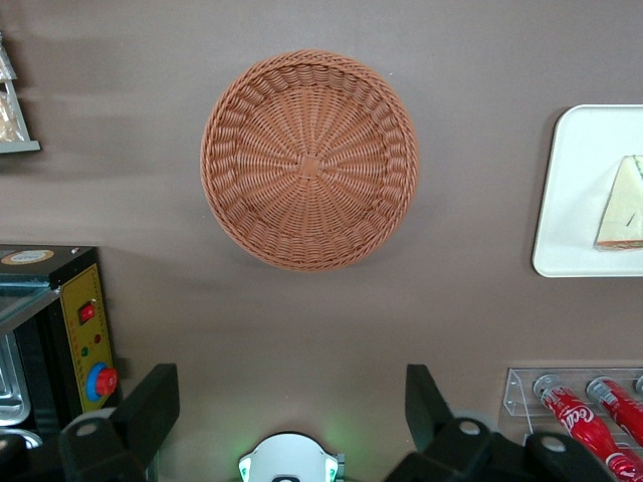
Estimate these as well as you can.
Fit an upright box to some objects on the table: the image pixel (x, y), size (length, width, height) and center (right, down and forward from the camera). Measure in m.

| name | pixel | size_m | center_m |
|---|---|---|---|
| round wicker basket | [309, 161] | [0.285, 0.282, 0.057] | [-0.016, -0.103, 0.551] |

